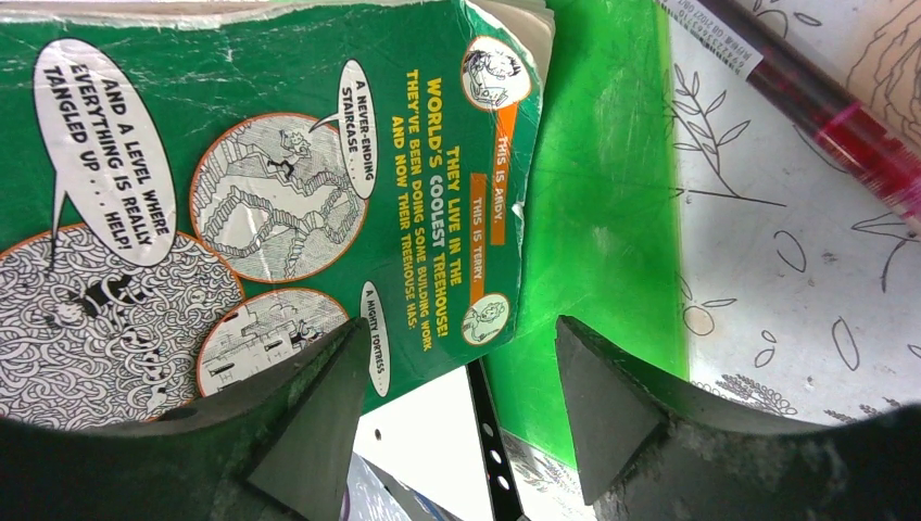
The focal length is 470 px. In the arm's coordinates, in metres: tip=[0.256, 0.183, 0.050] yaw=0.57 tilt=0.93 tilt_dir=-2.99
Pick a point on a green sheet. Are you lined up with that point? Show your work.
Green sheet: pixel (603, 255)
Spot straight below the gripper: (558, 274)
Error right in the picture ≈ 0.017 m
Error up in the picture ≈ 0.015 m
Picture right, in the arm's axes = (cos(yaw), sin(yaw)) = (cos(0.57), sin(0.57)) = (0.842, 0.540)
Picture up, in the arm's axes = (-sin(yaw), cos(yaw)) = (-0.540, 0.842)
Move = error right · picture right + error up · picture up = 0.017 · (0.842, 0.540) + 0.015 · (-0.540, 0.842) = (0.006, 0.022) m
Goal = tip + move = (0.256, 0.183) + (0.006, 0.022) = (0.262, 0.205) m
Distance to move = √(0.006² + 0.022²) = 0.023 m
Lined up (within 0.02 m)? 0.023 ≥ 0.02, so no
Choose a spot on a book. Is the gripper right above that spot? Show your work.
Book: pixel (266, 152)
Spot straight below the gripper: (558, 274)
Error right in the picture ≈ -0.016 m
Error up in the picture ≈ 0.060 m
Picture right, in the arm's axes = (cos(yaw), sin(yaw)) = (cos(0.57), sin(0.57)) = (0.842, 0.540)
Picture up, in the arm's axes = (-sin(yaw), cos(yaw)) = (-0.540, 0.842)
Move = error right · picture right + error up · picture up = -0.016 · (0.842, 0.540) + 0.060 · (-0.540, 0.842) = (-0.046, 0.042) m
Goal = tip + move = (0.256, 0.183) + (-0.046, 0.042) = (0.210, 0.225) m
Distance to move = √((-0.046)² + 0.042²) = 0.062 m
Lined up (within 0.02 m)? 0.062 ≥ 0.02, so no
